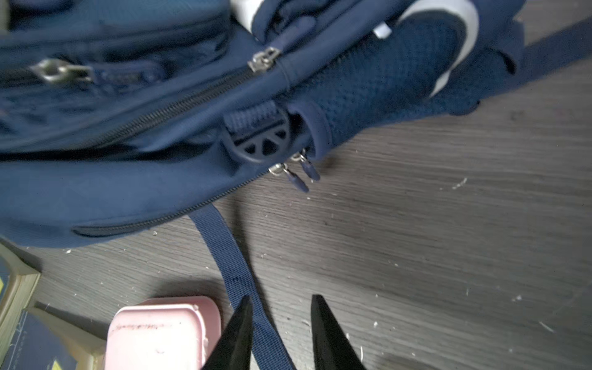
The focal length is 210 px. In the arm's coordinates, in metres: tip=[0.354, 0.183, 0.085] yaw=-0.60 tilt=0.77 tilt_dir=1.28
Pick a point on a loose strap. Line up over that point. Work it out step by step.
Loose strap: pixel (230, 256)
Going straight down, the gripper lands at: (315, 280)
Error right in the picture: about -0.072 m
Error up in the picture: about 0.016 m
Picture right, in the arm's axes = (cos(yaw), sin(yaw)) = (cos(-0.60), sin(-0.60)) = (0.825, -0.565)
Picture up, in the arm's axes = (-sin(yaw), cos(yaw)) = (0.565, 0.825)
Move = error right * picture right + error up * picture up = -0.072 * (0.825, -0.565) + 0.016 * (0.565, 0.825) = (-0.050, 0.054) m
New position = tip + move = (0.354, 0.183) + (-0.050, 0.054) = (0.304, 0.237) m
Distance to move = sqrt((-0.050)^2 + 0.054^2) = 0.074 m
Lined up already (within 0.02 m)? 0.074 >= 0.02, so no
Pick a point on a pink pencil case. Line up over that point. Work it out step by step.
Pink pencil case: pixel (160, 330)
Going straight down, the gripper lands at: (315, 280)
Error right in the picture: about -0.110 m
Error up in the picture: about -0.032 m
Picture right, in the arm's axes = (cos(yaw), sin(yaw)) = (cos(-0.60), sin(-0.60)) = (0.825, -0.565)
Picture up, in the arm's axes = (-sin(yaw), cos(yaw)) = (0.565, 0.825)
Move = error right * picture right + error up * picture up = -0.110 * (0.825, -0.565) + (-0.032) * (0.565, 0.825) = (-0.109, 0.036) m
New position = tip + move = (0.354, 0.183) + (-0.109, 0.036) = (0.245, 0.219) m
Distance to move = sqrt((-0.109)^2 + 0.036^2) = 0.115 m
Lined up already (within 0.02 m)? 0.115 >= 0.02, so no
